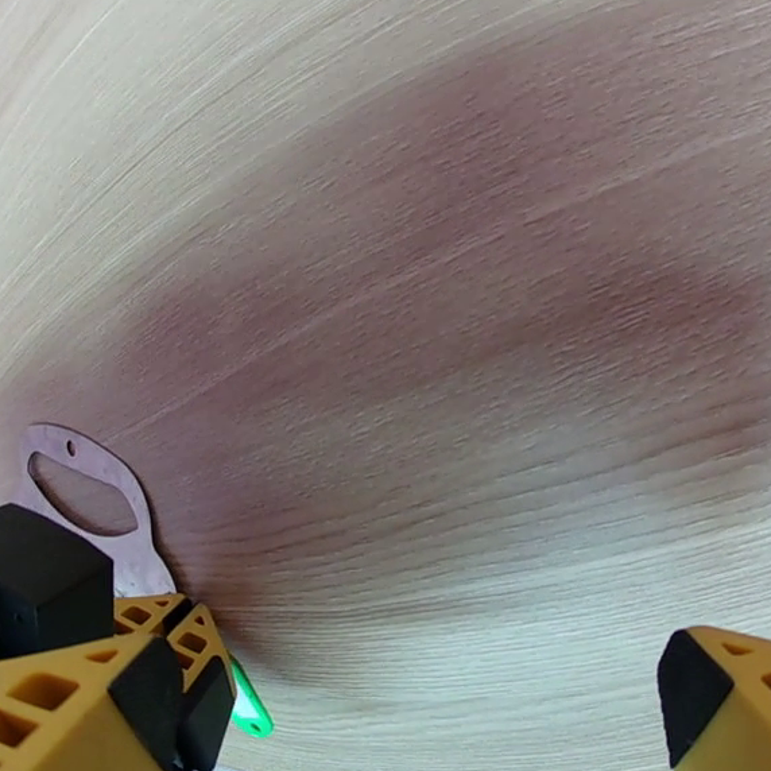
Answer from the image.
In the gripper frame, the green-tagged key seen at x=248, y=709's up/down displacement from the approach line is 141mm down.
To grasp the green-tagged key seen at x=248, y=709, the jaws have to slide left.
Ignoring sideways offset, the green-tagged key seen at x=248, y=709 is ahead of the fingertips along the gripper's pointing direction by 70mm.
